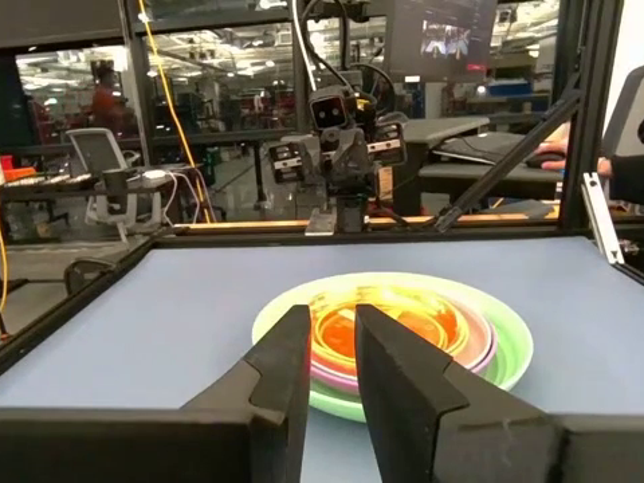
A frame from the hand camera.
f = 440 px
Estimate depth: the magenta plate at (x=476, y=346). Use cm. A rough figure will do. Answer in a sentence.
That's 37 cm.
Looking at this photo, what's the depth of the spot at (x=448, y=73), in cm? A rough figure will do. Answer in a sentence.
That's 122 cm.
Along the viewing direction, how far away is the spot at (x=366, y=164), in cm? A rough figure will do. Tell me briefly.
Close to 57 cm.
